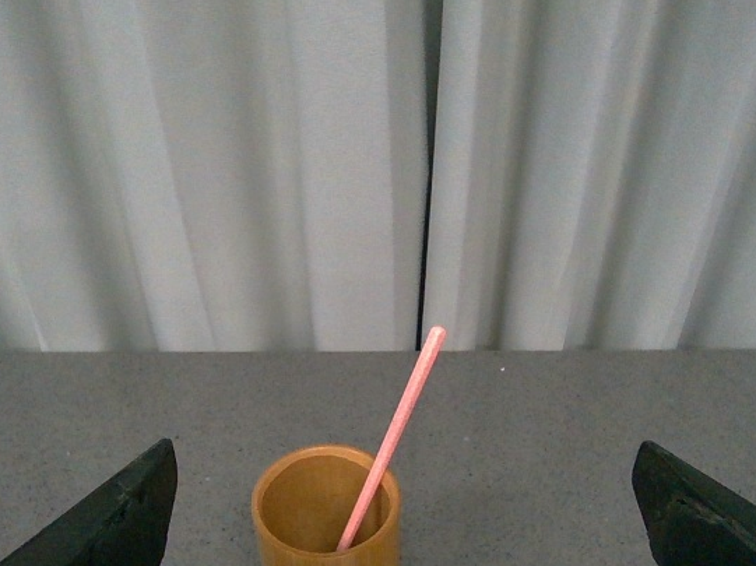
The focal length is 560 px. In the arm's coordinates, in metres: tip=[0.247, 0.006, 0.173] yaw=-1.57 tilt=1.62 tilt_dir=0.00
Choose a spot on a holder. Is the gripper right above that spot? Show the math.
Holder: at (326, 562)
Spot straight below the gripper: below the picture
Error right in the picture ≈ -0.024 m
Error up in the picture ≈ 0.112 m
Picture right, in the arm's axes = (cos(yaw), sin(yaw)) = (cos(-1.57), sin(-1.57)) = (0.001, -1.000)
Picture up, in the arm's axes = (-sin(yaw), cos(yaw)) = (1.000, 0.001)
Move = error right * picture right + error up * picture up = -0.024 * (0.001, -1.000) + 0.112 * (1.000, 0.001) = (0.112, 0.024) m
Goal = tip + move = (0.247, 0.006) + (0.112, 0.024) = (0.359, 0.030) m
Length of the move = sqrt(0.112^2 + 0.024^2) = 0.115 m
Lined up (within 0.02 m)? 0.115 >= 0.02, so no
